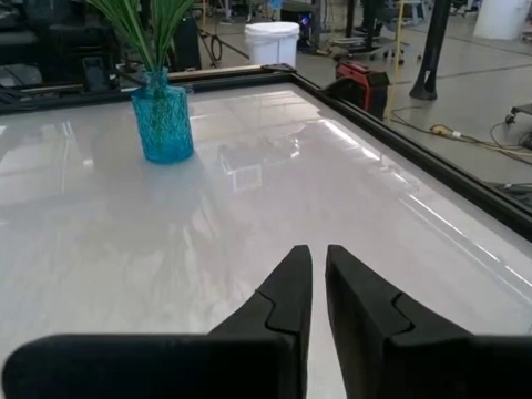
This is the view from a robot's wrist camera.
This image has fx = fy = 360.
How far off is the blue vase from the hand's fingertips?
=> I estimate 37.4cm.
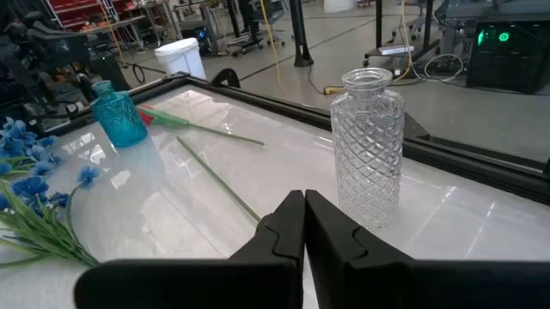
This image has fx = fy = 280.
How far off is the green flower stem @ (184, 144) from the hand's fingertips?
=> I estimate 38.5cm.
